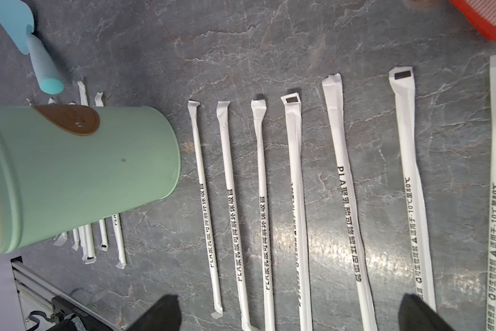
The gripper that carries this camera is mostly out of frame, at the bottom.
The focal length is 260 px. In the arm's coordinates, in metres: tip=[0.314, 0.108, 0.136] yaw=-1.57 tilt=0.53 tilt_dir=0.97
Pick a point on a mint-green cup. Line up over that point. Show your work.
Mint-green cup: at (34, 180)
Where the gripper would land: (355, 210)
Error right in the image ~ -0.201 m
Error up in the image ~ 0.025 m
Image right, in the arm's axes = (cos(yaw), sin(yaw)) = (cos(-1.57), sin(-1.57)) = (0.001, -1.000)
Image up, in the arm's axes = (-sin(yaw), cos(yaw)) = (1.000, 0.001)
Move = error right * image right + error up * image up = -0.201 * (0.001, -1.000) + 0.025 * (1.000, 0.001) = (0.025, 0.201) m
Goal = tip + move = (0.314, 0.108) + (0.025, 0.201) = (0.339, 0.309) m
Length of the move = sqrt(0.025**2 + 0.201**2) = 0.203 m
Lined up already (within 0.02 m)? 0.203 >= 0.02, so no
